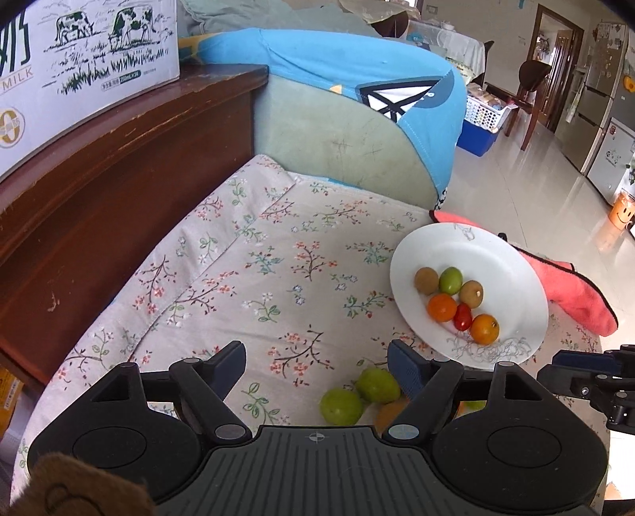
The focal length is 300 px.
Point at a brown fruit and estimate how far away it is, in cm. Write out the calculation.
Location: (426, 278)
Edge pixels: (426, 267), (426, 295)
Span in the image = 295 − 267 = 28 px
Physical span ≈ 3.0 cm
Depth = focal length × physical span / span in the image = 300 × 3.0 / 28 = 32.1 cm
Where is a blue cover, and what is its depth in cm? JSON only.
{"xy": [406, 83], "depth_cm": 32.7}
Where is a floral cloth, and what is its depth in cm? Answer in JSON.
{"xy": [278, 264], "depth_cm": 33.1}
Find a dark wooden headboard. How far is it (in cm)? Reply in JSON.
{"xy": [87, 208], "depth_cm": 18.5}
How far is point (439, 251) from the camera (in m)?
0.350
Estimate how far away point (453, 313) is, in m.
0.274
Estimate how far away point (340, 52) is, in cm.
32.4
